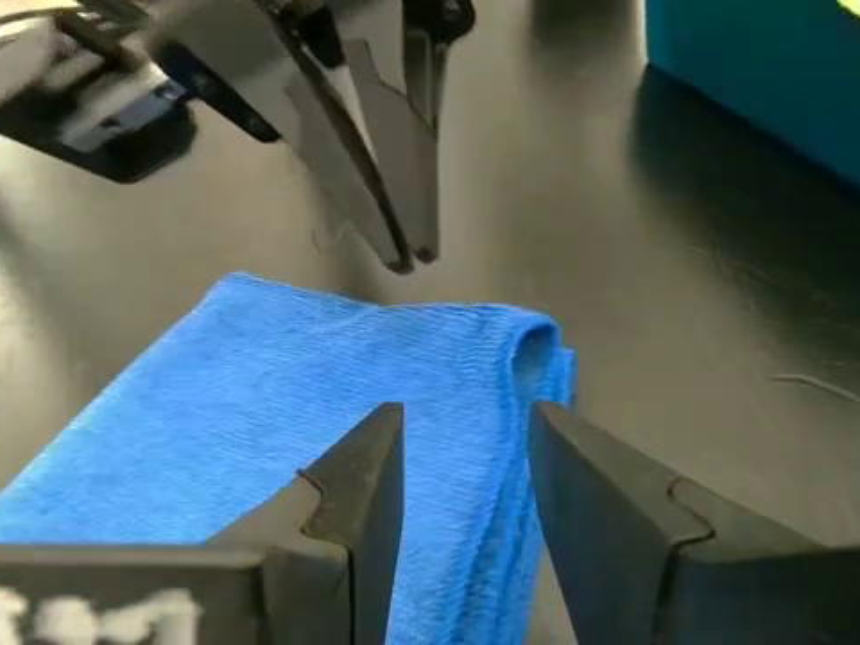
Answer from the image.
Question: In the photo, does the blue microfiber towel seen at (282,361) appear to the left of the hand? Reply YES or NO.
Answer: YES.

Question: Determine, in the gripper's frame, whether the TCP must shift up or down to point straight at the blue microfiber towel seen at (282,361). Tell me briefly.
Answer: It's down in the gripper's frame.

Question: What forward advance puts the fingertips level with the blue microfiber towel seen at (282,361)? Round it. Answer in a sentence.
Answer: In the pointing direction, the distance still to close between the jaws and the blue microfiber towel seen at (282,361) is 0.08 m.

